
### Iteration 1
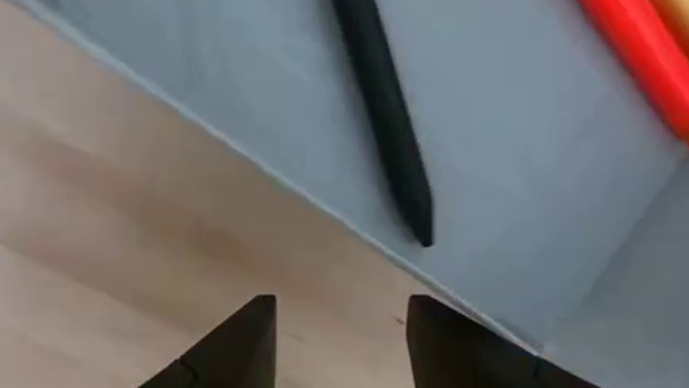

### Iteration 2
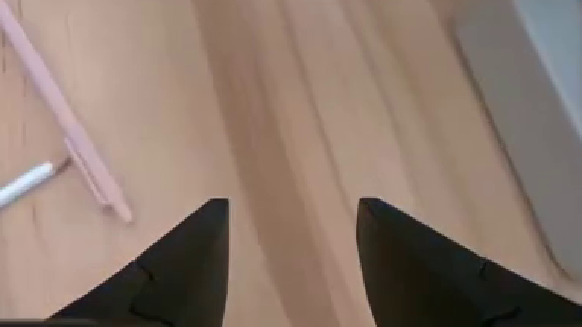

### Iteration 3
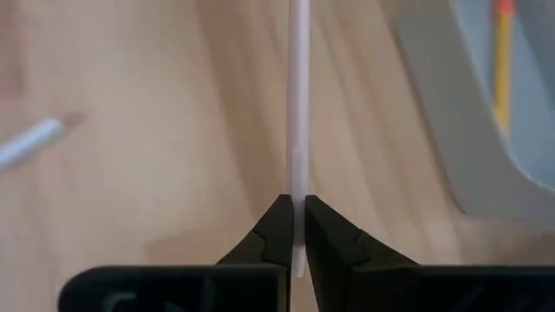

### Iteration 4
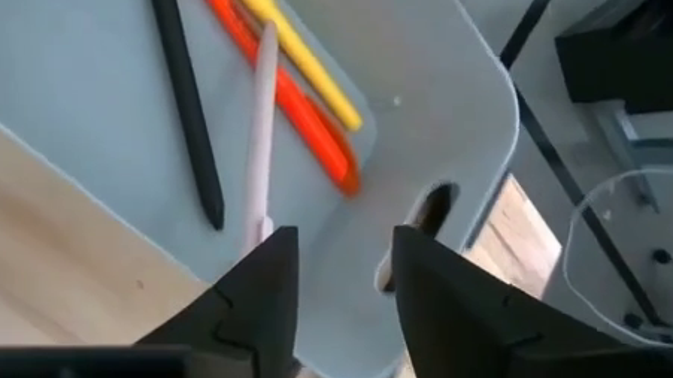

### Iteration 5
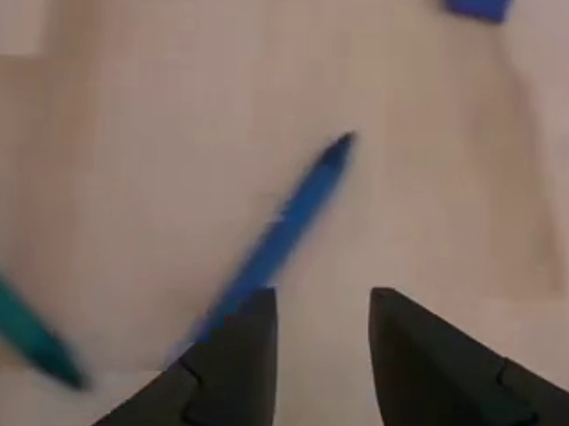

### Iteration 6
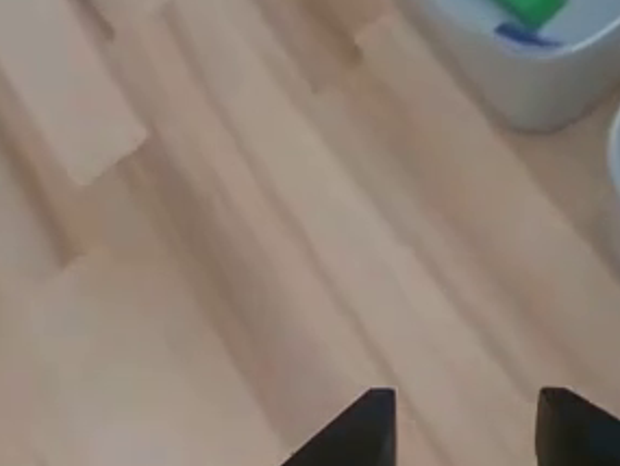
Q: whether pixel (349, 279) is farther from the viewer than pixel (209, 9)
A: nope
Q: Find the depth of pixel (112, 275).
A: 12.5 inches
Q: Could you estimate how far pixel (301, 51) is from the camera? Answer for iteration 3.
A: 4.7 inches
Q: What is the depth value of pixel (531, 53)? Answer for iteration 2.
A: 9.5 inches
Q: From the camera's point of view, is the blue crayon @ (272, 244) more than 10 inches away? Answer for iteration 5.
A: nope
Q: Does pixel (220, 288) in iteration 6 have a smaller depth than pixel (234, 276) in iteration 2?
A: nope
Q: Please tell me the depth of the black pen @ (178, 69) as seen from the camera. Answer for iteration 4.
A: 7.6 inches
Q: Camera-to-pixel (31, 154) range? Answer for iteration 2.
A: 8.9 inches
